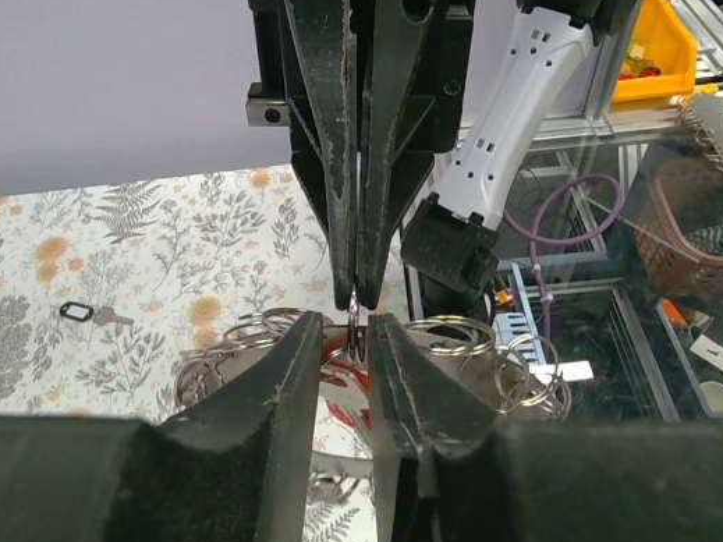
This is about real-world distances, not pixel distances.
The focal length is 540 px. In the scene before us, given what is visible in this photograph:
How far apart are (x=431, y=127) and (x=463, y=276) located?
33.0 centimetres

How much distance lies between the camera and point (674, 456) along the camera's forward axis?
33 mm

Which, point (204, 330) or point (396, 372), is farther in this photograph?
point (204, 330)

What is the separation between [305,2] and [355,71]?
0.022m

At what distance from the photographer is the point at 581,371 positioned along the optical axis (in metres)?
0.559

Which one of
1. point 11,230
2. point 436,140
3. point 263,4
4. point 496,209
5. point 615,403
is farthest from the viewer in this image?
point 11,230

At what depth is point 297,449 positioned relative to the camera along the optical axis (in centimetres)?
8.0

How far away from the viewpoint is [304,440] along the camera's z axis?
9.2 centimetres

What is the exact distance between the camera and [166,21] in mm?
667

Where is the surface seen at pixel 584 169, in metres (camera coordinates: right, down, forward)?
(0.303, -0.139, 0.736)

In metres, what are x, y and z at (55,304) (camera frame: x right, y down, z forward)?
(-0.387, 0.042, 0.676)

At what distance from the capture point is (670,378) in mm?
545

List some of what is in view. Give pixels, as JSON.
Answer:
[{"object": "keyring", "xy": [456, 333]}]

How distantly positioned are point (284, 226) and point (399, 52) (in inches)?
23.21

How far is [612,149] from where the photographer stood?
75.7 cm

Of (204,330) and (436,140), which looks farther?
(204,330)

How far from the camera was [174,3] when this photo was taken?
0.651 meters

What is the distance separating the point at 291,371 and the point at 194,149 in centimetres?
79.5
